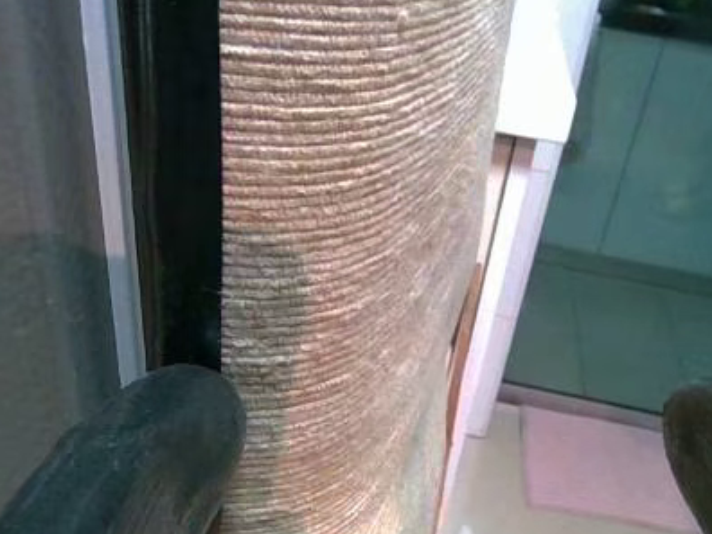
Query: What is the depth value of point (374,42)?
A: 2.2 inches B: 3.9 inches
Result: B
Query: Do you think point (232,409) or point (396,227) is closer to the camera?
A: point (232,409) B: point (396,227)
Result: A
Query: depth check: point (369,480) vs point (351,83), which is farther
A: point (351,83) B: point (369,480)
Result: B
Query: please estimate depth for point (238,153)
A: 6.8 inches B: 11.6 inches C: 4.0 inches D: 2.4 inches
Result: C
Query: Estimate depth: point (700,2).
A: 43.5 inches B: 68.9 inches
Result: A
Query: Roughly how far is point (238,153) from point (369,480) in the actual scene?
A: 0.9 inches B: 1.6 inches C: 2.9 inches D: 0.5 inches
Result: C
